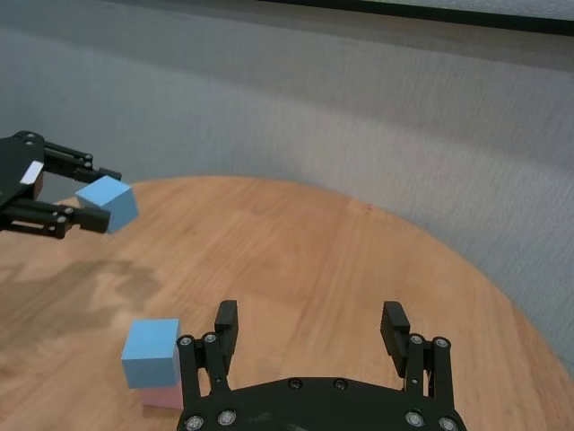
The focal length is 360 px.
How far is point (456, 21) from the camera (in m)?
0.345
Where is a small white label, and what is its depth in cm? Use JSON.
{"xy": [34, 168], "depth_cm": 25.4}
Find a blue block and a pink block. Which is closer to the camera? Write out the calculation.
Blue block: pixel (150, 356), depth ≈ 20.8 cm
Pink block: pixel (158, 397), depth ≈ 23.5 cm
Depths: 20.8 < 23.5
Closer to the camera: blue block
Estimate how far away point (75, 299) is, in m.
0.317
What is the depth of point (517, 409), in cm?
26.0
